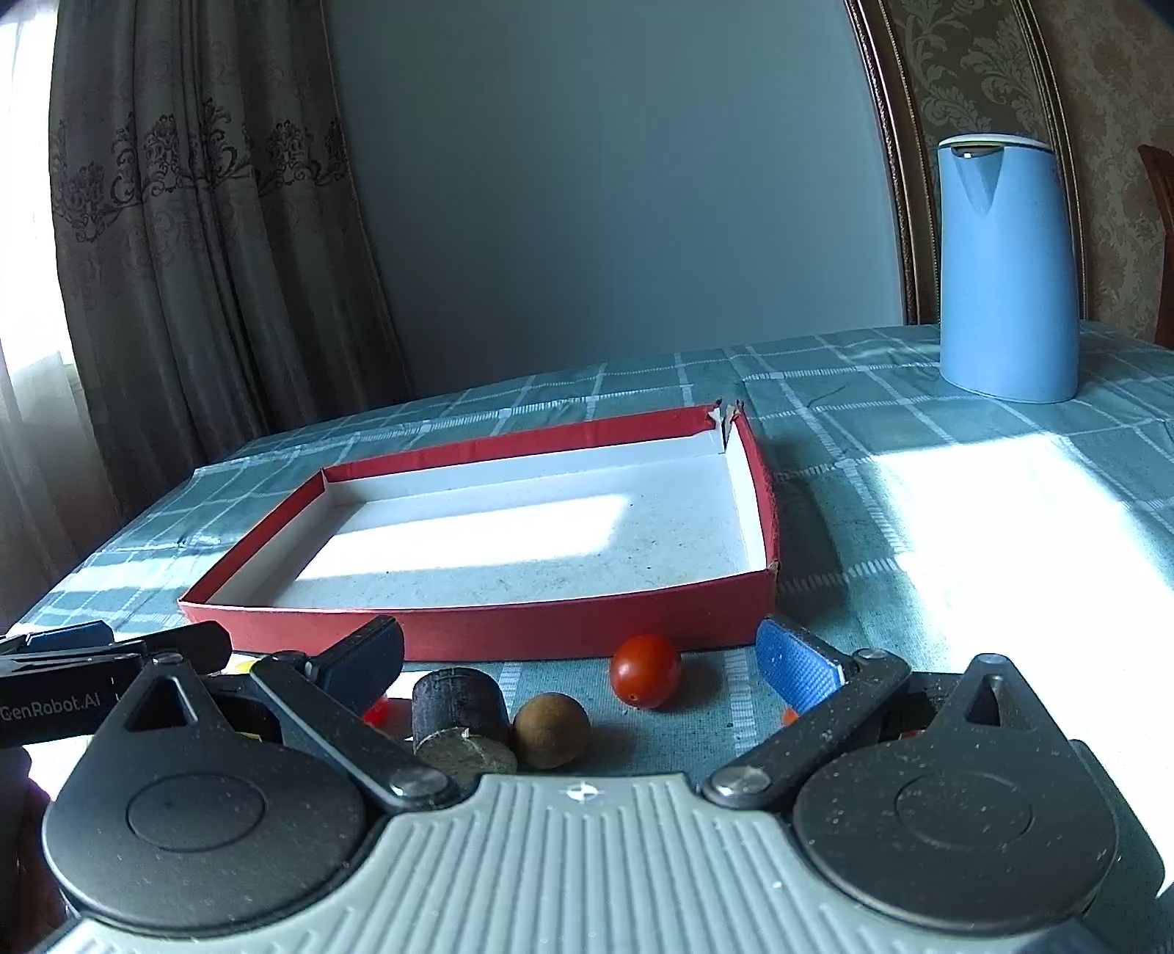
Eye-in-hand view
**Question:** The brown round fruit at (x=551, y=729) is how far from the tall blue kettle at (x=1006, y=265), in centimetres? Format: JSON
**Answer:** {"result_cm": 46.9}

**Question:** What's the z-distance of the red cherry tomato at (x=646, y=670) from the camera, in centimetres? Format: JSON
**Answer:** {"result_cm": 18.2}

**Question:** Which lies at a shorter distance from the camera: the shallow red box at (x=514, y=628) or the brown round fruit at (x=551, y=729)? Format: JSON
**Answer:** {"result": "brown round fruit"}

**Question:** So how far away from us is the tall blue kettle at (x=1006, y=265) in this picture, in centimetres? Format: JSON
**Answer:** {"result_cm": 32.1}

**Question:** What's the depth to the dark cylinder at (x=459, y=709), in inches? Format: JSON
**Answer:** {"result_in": 6.4}

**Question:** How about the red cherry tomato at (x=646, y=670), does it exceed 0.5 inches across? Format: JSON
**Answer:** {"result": true}

